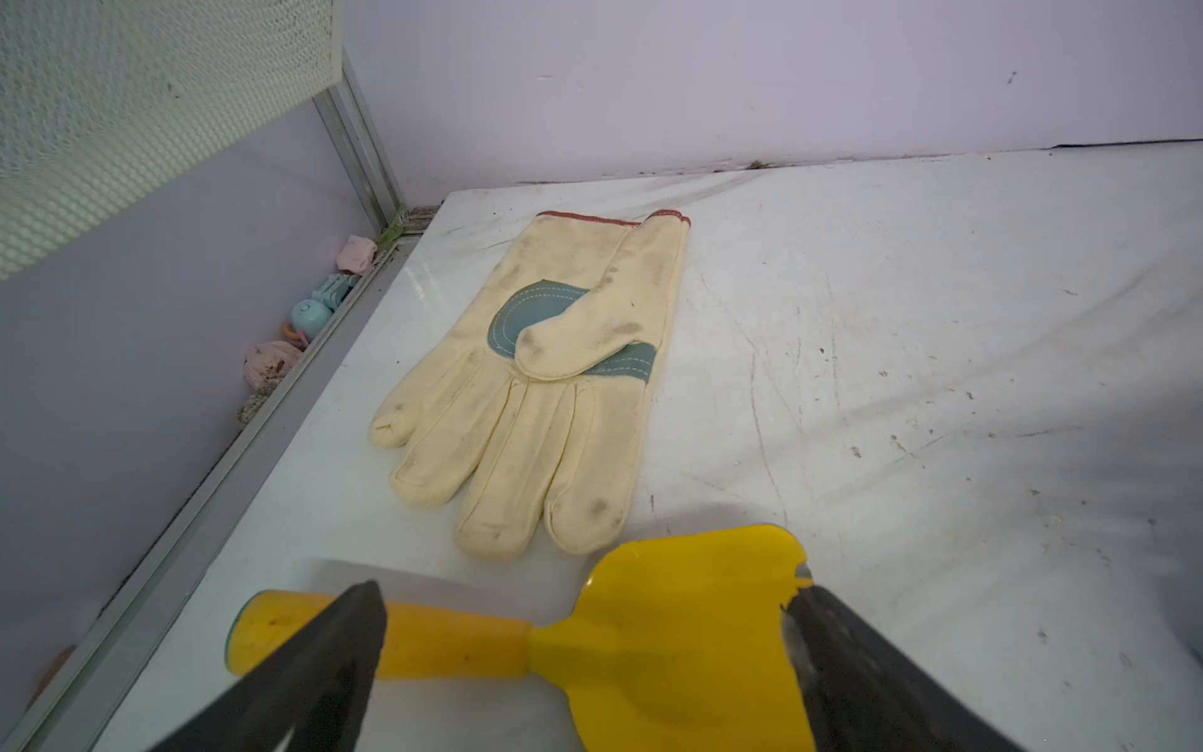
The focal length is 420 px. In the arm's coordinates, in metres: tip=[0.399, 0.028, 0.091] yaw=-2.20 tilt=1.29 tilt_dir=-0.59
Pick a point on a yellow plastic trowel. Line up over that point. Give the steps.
Yellow plastic trowel: at (651, 625)
Where the gripper would land: (615, 689)
Offset right in the image ≈ 0.014 m
Offset up in the image ≈ 0.018 m
Image right, in the arm's axes = (cos(yaw), sin(yaw)) = (cos(-2.20), sin(-2.20)) = (-0.589, -0.808)
Image up, in the arm's axes = (-sin(yaw), cos(yaw)) = (0.808, -0.589)
Move = offset right × image right + offset up × image up = 0.014 × (-0.589, -0.808) + 0.018 × (0.808, -0.589) = (0.006, -0.022) m
New position = tip + move = (0.399, 0.028) + (0.006, -0.022) = (0.405, 0.006) m
Length of the move = √(0.006² + (-0.022)²) = 0.023 m
Lined up already (within 0.02 m)? 0.023 ≥ 0.02, so no
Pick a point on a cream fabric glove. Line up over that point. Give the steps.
Cream fabric glove: at (546, 391)
Where the gripper would land: (615, 689)
Offset right in the image ≈ -0.030 m
Offset up in the image ≈ 0.120 m
Image right, in the arm's axes = (cos(yaw), sin(yaw)) = (cos(-2.20), sin(-2.20)) = (-0.589, -0.808)
Image up, in the arm's axes = (-sin(yaw), cos(yaw)) = (0.808, -0.589)
Move = offset right × image right + offset up × image up = -0.030 × (-0.589, -0.808) + 0.120 × (0.808, -0.589) = (0.115, -0.046) m
New position = tip + move = (0.399, 0.028) + (0.115, -0.046) = (0.514, -0.018) m
Length of the move = √(0.115² + (-0.046)²) = 0.124 m
Lined up already (within 0.02 m)? 0.124 ≥ 0.02, so no
